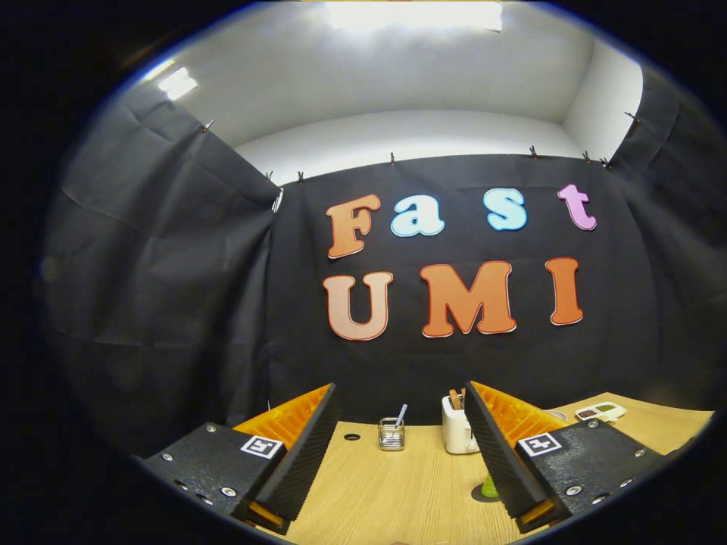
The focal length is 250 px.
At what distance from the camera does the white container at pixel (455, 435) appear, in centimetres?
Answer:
43.4 cm.
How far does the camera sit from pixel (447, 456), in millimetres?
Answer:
It's about 408 mm away.
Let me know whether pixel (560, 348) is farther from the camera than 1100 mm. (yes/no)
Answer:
No.
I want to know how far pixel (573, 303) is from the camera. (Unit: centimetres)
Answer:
Depth: 67.7 cm.
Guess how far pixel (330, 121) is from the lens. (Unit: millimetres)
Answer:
It's roughly 2051 mm from the lens.
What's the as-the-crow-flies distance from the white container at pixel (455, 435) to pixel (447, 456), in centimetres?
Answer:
About 7.3 cm.
